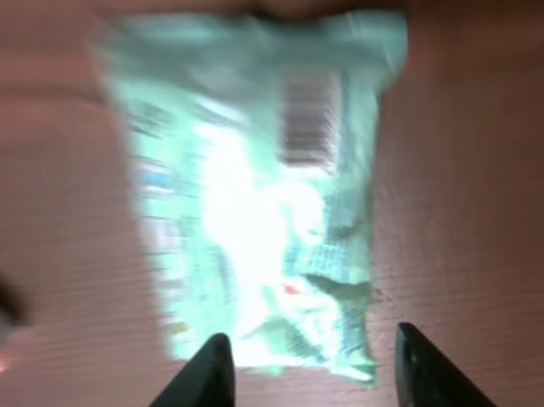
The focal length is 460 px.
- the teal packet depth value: 143mm
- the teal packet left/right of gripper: Left
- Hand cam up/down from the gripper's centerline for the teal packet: Up
